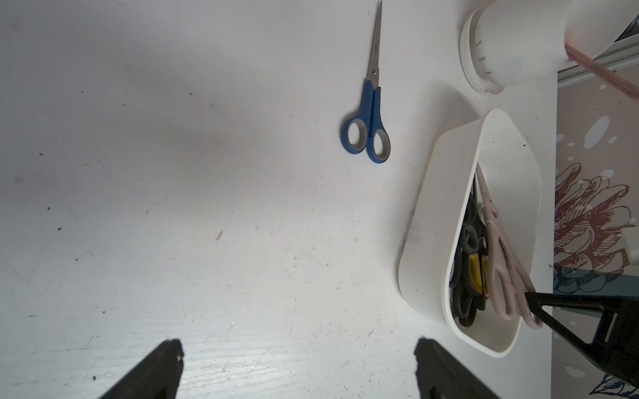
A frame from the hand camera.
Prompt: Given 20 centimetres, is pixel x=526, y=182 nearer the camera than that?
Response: no

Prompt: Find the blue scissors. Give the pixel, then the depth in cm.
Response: x=369, y=113, 27.5 centimetres

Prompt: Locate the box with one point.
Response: x=433, y=218

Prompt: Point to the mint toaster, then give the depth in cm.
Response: can't see any mint toaster

